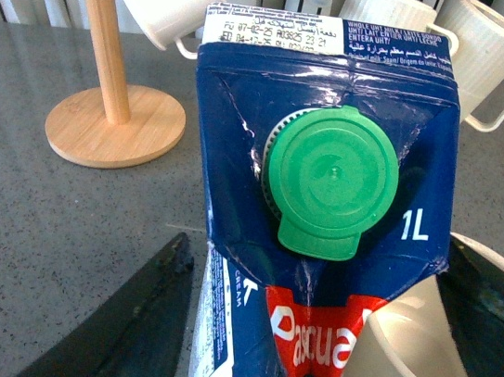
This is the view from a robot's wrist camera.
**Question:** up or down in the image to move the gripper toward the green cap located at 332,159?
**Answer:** Up.

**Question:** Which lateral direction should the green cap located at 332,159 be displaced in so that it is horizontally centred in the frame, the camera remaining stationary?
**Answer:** Left.

